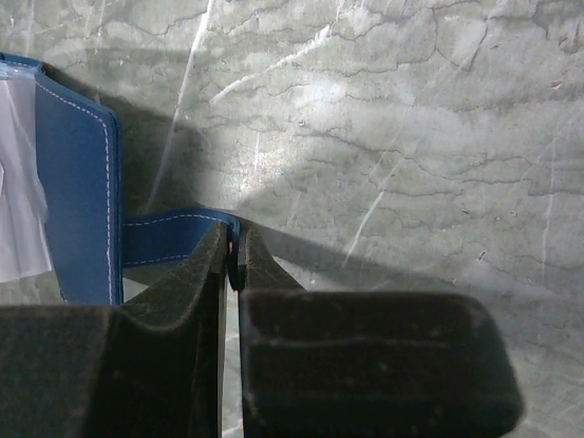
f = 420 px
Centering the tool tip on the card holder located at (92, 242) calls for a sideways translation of 54 millimetres left.
